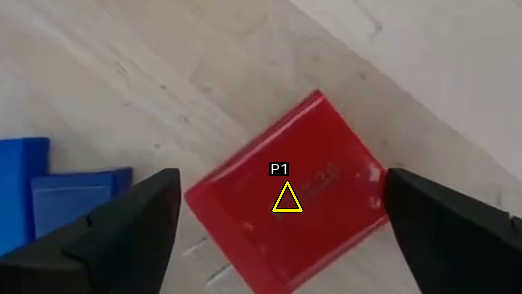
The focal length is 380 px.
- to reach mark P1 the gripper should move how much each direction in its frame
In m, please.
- Right: 0.001 m, down: 0.002 m, back: 0.003 m.
